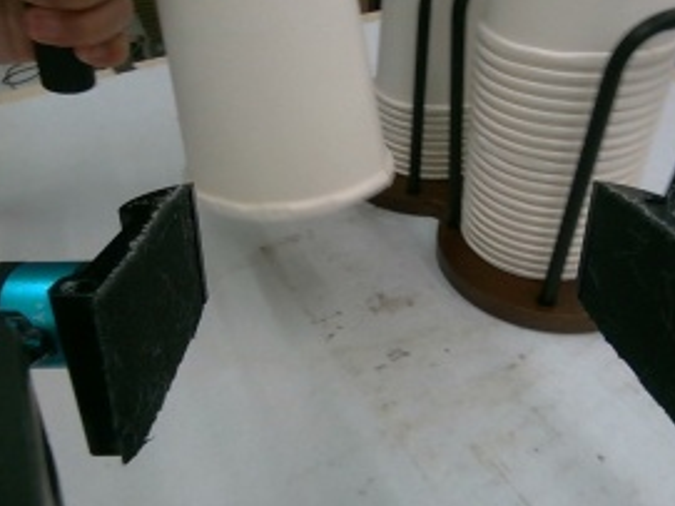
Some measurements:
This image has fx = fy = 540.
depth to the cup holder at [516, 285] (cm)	24
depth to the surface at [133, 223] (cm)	9
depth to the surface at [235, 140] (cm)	16
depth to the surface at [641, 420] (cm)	20
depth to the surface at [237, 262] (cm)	28
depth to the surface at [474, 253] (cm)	26
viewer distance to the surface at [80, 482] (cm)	19
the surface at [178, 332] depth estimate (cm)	10
